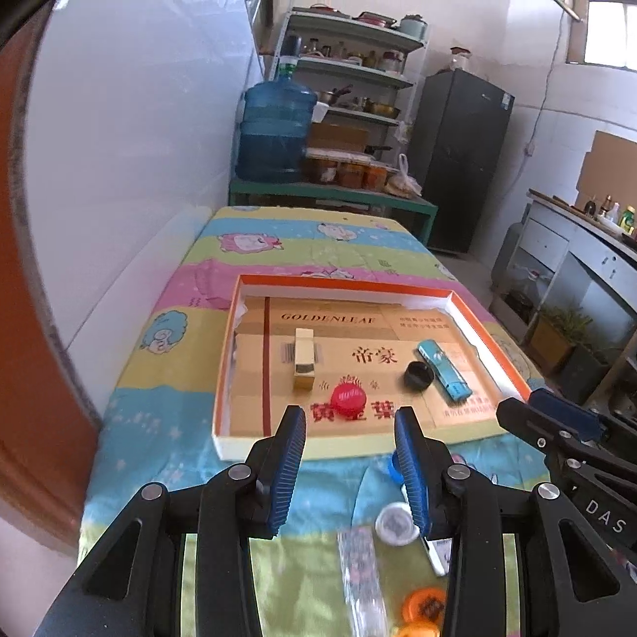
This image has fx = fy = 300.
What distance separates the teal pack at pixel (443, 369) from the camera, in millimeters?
307
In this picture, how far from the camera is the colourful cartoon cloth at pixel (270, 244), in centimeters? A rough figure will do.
52
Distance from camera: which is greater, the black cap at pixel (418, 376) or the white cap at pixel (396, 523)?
black cap
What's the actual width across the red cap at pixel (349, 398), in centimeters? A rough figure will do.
3
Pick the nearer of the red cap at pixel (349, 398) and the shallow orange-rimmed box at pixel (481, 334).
red cap
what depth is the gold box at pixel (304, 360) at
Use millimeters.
266
